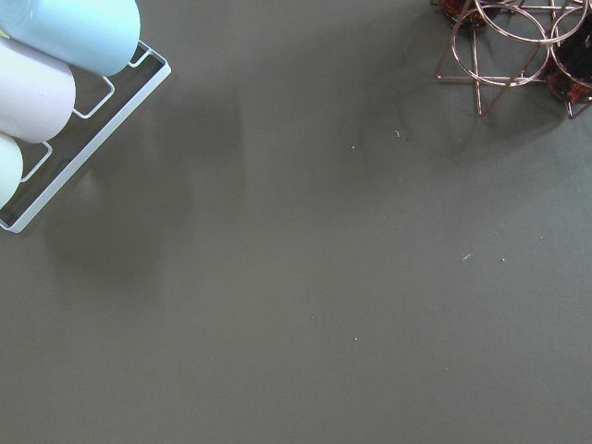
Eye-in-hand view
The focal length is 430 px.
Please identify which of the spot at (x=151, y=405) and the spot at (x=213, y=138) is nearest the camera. spot at (x=151, y=405)
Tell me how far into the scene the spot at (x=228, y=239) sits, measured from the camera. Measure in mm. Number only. 408
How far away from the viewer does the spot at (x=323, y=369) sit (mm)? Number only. 377
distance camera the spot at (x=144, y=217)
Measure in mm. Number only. 416
